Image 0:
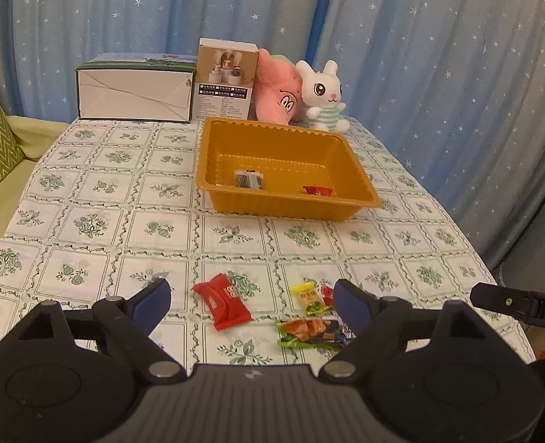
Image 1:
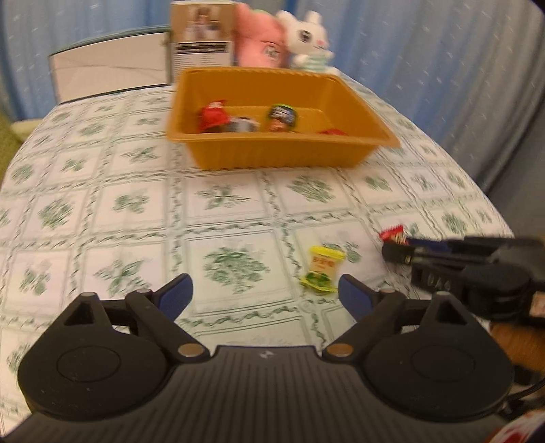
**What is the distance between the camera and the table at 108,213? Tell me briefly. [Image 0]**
374 mm.

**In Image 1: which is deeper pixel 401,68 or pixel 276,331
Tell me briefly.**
pixel 401,68

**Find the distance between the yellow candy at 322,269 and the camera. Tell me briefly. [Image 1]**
About 203 mm.

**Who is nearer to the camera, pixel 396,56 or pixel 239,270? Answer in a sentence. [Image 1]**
It looks like pixel 239,270 is nearer.

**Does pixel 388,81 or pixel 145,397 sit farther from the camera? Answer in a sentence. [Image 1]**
I'd go with pixel 388,81.

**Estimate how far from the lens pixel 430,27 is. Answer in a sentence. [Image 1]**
Pixel 430,27 sits about 541 mm away.

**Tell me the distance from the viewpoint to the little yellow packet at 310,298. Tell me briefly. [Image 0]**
Close to 333 mm.

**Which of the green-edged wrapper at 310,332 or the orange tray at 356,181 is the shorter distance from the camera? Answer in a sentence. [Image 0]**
That's the green-edged wrapper.

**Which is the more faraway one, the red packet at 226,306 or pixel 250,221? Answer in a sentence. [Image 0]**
Pixel 250,221 is farther.

